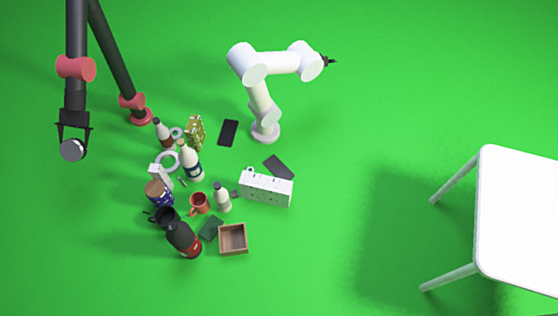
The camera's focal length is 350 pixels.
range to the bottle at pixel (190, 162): 141 centimetres
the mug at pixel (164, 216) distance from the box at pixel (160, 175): 21 centimetres
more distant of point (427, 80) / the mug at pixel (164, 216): Point (427, 80)
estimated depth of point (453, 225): 150 centimetres
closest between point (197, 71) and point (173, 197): Point (173, 197)
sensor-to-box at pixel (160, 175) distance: 140 centimetres
